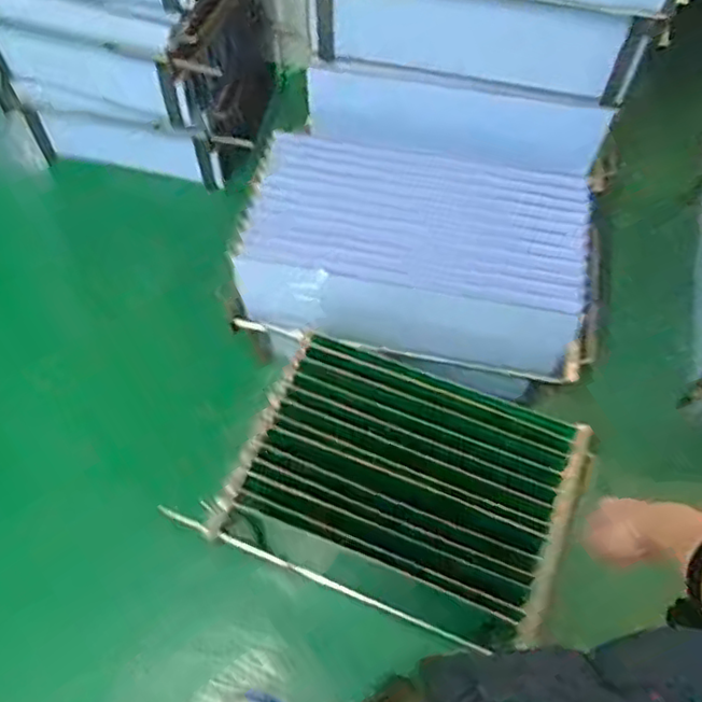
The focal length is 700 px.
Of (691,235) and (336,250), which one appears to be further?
(691,235)

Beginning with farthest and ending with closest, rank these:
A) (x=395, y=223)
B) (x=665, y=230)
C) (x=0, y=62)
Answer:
(x=665, y=230) → (x=0, y=62) → (x=395, y=223)

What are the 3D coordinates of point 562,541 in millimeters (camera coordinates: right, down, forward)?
(321, 289, 1068)

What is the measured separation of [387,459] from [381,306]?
39.1 centimetres

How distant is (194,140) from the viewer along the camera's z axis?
1.701 metres

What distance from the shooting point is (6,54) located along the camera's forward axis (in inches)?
64.50

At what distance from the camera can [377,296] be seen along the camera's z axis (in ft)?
4.731

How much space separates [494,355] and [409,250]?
0.908ft

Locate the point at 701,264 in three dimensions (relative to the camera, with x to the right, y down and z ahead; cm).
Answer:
(93.9, -23.2, 188.4)

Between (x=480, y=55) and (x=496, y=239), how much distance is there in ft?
1.305

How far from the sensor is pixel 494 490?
1129 millimetres

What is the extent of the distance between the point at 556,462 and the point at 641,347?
1.729 ft

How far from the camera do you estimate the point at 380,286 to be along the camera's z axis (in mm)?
1431

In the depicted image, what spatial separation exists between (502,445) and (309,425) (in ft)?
1.057

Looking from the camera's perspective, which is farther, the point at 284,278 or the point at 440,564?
the point at 284,278

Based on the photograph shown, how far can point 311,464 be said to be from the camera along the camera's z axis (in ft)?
3.815

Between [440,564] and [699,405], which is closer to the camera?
[440,564]

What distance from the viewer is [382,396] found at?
1223 mm

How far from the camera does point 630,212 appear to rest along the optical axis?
192.9cm

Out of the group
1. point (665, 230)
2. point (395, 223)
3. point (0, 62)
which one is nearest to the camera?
point (395, 223)

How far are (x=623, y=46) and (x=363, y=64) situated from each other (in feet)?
1.681

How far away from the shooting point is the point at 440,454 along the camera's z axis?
116.7cm

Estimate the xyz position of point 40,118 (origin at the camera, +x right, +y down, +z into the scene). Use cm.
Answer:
(-82.0, -61.3, 185.6)
